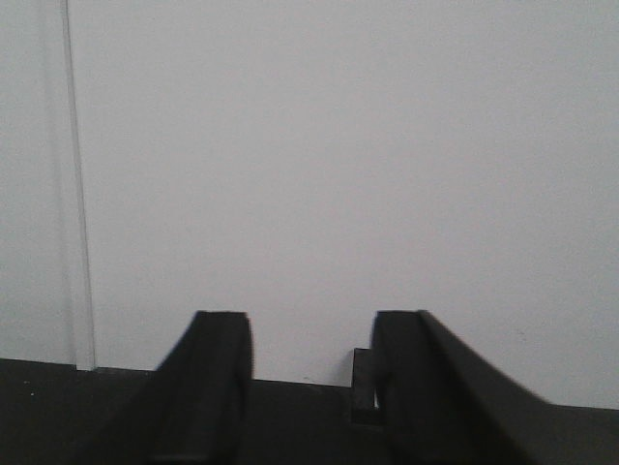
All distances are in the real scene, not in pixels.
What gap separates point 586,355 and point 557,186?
0.845 ft

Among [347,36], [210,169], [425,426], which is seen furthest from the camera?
[210,169]

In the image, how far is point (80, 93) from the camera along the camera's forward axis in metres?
0.697

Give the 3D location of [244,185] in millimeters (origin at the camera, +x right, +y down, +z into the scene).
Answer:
(-97, -48, 705)

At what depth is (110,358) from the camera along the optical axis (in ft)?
2.591

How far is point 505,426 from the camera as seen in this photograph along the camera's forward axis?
6.9 centimetres

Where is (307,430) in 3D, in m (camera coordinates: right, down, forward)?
(-0.005, 0.289, 0.655)

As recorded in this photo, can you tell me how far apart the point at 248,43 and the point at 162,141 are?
0.615 feet

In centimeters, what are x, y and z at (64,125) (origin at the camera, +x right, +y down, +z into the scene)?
(-36.1, -13.5, 70.7)

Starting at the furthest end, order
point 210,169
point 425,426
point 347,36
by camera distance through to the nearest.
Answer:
1. point 210,169
2. point 347,36
3. point 425,426

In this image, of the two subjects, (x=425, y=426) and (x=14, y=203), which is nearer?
(x=425, y=426)

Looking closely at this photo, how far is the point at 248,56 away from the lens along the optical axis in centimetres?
66.6

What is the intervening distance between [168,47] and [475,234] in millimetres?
507

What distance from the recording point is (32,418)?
26.04 inches

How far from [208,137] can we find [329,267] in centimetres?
26.2

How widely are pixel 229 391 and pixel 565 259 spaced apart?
27.72 inches

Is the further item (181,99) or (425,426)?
(181,99)

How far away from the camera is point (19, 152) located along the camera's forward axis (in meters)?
0.722

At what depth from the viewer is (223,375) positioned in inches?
3.50

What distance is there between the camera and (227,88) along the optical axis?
0.678m

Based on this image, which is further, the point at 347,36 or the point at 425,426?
the point at 347,36

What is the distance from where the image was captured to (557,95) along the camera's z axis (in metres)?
0.640

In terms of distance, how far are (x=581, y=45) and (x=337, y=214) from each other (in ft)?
1.272
